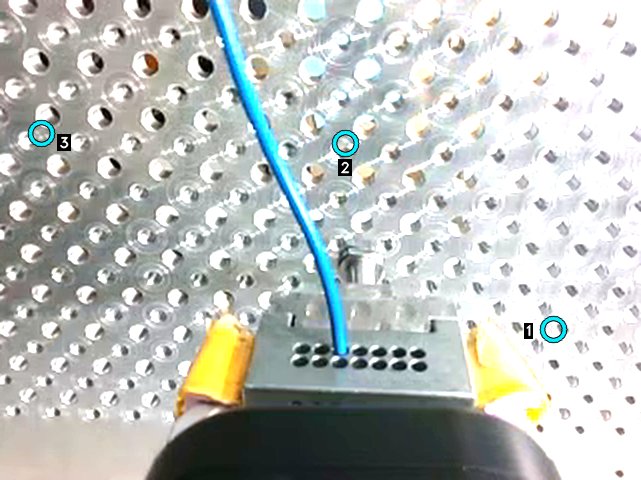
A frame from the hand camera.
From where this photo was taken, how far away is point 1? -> 10.5 inches
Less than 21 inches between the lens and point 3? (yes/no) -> yes
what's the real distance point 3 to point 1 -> 9.0 inches
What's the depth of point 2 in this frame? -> 9.2 inches
